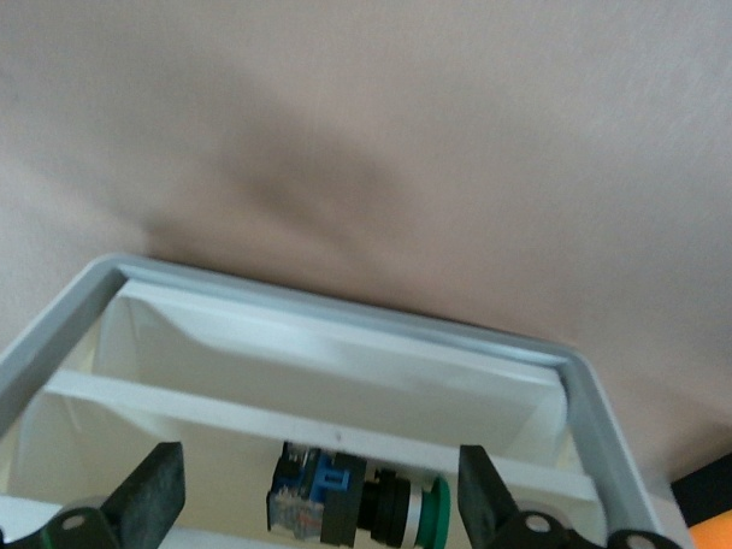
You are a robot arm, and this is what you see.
For the green-capped button at <359, 508>, give the up-or-down offset from the gripper's boresight in the wrist image. Give it in centimetres.

Down: 3.2 cm.

Work out how far left or right the green-capped button at <359, 508> is from the claw. Give it in centimetres.

Right: 1.4 cm.

Determine the axial distance between the fingertips and the green-capped button at <359, 508>. Give it in centimetres.

Approximately 3.1 cm.

